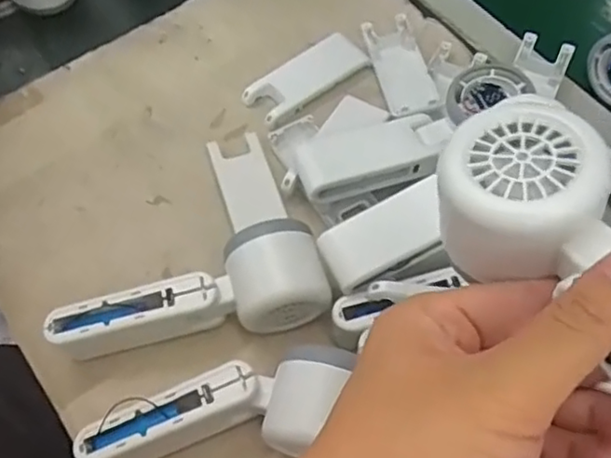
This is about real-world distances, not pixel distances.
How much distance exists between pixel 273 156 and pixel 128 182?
0.107 metres

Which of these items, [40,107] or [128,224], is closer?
[128,224]

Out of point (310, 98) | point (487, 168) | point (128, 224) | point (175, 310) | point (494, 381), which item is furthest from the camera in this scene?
point (310, 98)

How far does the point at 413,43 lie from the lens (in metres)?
0.511

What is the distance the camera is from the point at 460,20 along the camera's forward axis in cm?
52.5

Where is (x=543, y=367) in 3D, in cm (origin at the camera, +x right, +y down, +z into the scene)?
(6.6, 3.8, 17.4)

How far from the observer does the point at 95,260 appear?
434mm

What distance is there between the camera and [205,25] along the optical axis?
534 millimetres

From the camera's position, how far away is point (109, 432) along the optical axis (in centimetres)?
34.3

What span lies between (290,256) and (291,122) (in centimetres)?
13.7

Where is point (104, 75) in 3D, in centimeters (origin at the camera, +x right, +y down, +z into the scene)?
(-16.1, -12.3, 50.3)

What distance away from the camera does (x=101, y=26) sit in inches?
22.14

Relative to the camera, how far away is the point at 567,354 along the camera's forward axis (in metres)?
0.175

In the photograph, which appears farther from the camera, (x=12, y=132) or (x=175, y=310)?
(x=12, y=132)

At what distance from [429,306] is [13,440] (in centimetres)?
32.7

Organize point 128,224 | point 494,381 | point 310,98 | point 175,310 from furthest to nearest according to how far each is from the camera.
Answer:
point 310,98 > point 128,224 > point 175,310 > point 494,381

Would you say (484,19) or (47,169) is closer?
(47,169)

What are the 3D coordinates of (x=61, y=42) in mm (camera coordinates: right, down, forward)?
(-213, -164, 550)

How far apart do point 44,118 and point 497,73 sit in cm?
34.1

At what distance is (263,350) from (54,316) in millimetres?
128

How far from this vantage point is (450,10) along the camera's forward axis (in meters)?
0.531

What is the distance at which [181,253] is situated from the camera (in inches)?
17.06
